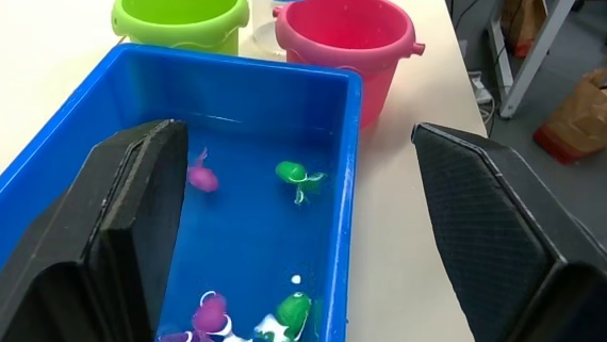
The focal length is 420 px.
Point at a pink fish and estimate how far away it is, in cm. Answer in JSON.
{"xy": [210, 319], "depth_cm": 23.1}
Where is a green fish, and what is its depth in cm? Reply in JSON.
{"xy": [290, 172], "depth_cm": 31.1}
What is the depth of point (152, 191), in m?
0.07
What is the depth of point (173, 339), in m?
0.23
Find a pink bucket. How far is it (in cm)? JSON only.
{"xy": [347, 30], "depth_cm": 39.0}
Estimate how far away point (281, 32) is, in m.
0.34
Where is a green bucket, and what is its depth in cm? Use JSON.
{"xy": [183, 10], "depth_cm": 41.1}
